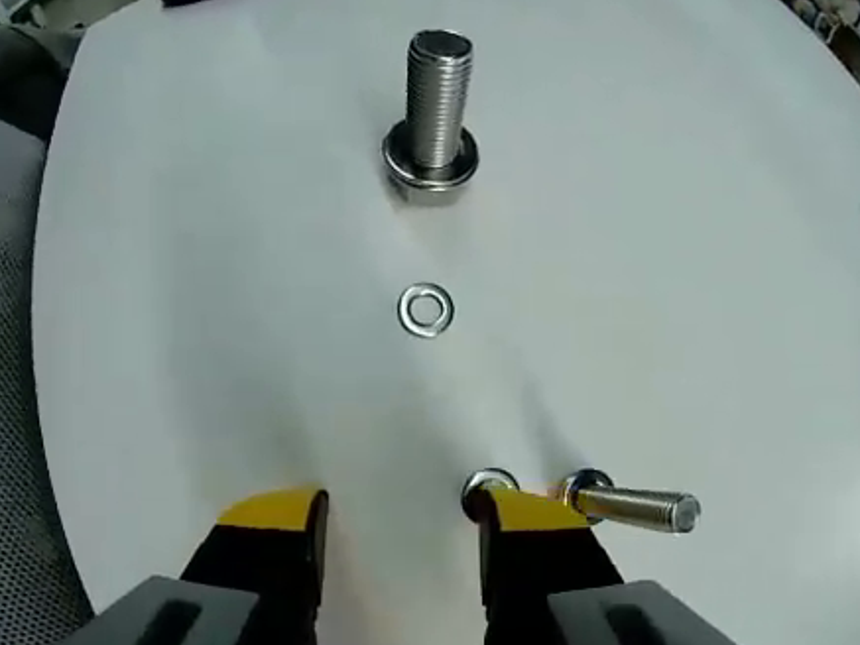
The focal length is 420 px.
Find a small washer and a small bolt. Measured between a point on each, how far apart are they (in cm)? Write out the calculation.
Small washer: at (426, 313), depth ≈ 14.6 cm
Small bolt: at (626, 506), depth ≈ 8.6 cm
Difference across the image ≈ 7.0 cm
Depth difference = 14.6 − 8.6 = 6.0 cm
Distance = √(difference across the image² + depth difference²) = √(7.0² + 6.0²) = 9.2 cm
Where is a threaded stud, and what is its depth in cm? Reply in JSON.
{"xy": [437, 93], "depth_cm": 11.1}
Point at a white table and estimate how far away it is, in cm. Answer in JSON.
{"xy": [713, 234], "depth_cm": 15.7}
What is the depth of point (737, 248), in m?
0.154
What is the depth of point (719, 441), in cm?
12.4
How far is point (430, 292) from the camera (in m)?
0.149
